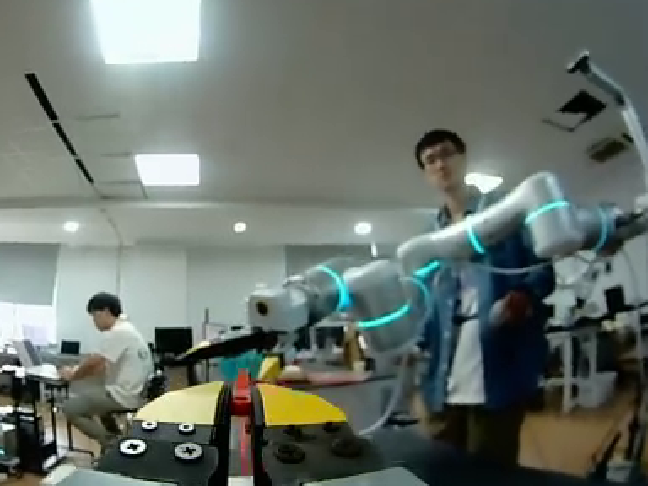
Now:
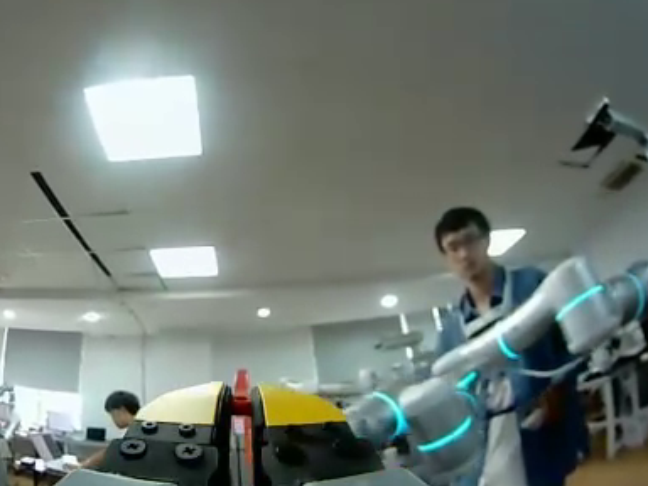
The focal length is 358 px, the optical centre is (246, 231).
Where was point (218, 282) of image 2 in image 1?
[199, 193]
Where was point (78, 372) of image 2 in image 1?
[53, 285]
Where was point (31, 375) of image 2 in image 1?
[7, 290]
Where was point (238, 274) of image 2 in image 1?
[220, 186]
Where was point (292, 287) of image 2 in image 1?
[271, 203]
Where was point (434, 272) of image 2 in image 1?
[410, 205]
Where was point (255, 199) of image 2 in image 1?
[245, 110]
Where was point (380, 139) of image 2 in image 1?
[373, 64]
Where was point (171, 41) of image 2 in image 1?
out of view
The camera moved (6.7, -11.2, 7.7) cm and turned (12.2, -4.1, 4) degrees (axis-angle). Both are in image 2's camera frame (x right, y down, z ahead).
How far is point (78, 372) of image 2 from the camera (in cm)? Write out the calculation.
Match in image 1: (53, 285)
Lens distortion: too large to triangulate
Depth by eye ≈ 488.0 cm
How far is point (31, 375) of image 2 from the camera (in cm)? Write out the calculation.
Match in image 1: (7, 290)
Lens distortion: too large to triangulate
Depth by eye ≈ 482.3 cm
